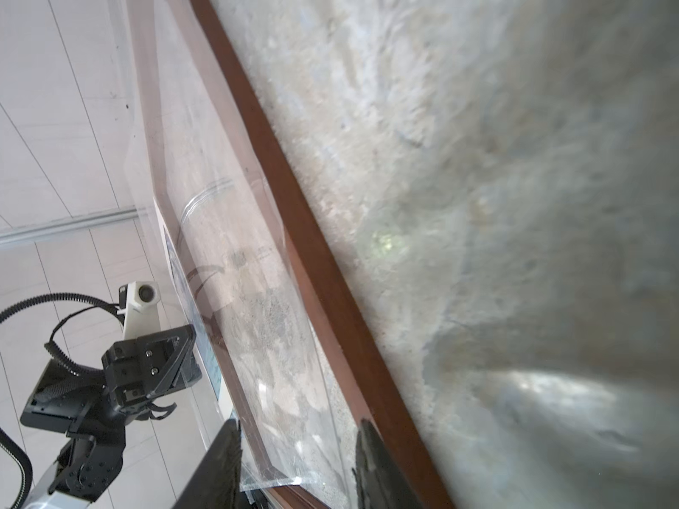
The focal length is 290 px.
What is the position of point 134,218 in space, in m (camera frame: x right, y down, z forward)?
(-0.672, -0.110, 0.860)

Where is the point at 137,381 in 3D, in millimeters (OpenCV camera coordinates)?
(-235, 138, 294)

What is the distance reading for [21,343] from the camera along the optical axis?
0.64 metres

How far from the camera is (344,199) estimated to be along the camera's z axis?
0.358 ft

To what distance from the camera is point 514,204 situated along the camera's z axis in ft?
0.22

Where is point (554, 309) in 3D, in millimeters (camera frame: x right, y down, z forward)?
(45, 11, 67)

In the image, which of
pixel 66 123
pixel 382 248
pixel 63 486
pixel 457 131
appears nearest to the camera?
pixel 457 131

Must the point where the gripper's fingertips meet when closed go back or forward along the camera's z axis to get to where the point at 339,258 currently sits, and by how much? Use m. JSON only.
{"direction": "forward", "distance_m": 0.032}

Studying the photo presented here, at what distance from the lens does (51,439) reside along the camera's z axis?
612 mm

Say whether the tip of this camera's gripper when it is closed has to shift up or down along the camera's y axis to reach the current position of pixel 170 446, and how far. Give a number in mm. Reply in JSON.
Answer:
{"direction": "down", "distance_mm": 452}

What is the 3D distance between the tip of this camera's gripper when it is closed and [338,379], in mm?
31

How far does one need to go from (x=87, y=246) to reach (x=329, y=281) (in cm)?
100.9

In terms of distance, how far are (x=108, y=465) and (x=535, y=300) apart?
0.50 m

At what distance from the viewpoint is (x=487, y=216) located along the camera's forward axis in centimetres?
7.2

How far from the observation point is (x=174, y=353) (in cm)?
30.8

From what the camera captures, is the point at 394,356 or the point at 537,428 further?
the point at 394,356

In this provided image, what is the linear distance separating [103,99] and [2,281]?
0.58 meters

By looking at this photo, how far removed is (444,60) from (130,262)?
40.01 inches

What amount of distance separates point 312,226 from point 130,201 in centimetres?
95.7

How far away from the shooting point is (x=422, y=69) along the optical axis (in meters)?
0.08

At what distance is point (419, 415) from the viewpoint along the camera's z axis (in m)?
0.11

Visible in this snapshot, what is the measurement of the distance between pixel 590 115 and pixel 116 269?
1043 mm

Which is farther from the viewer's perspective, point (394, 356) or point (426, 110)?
point (394, 356)

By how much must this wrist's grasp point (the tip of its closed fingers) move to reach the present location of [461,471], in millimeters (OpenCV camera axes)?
(54, 12, 9)

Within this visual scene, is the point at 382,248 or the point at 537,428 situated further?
the point at 382,248

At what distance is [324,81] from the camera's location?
10.1 centimetres

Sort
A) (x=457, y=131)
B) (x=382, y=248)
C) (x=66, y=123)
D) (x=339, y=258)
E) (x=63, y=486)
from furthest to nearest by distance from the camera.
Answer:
(x=66, y=123) > (x=63, y=486) > (x=339, y=258) > (x=382, y=248) > (x=457, y=131)
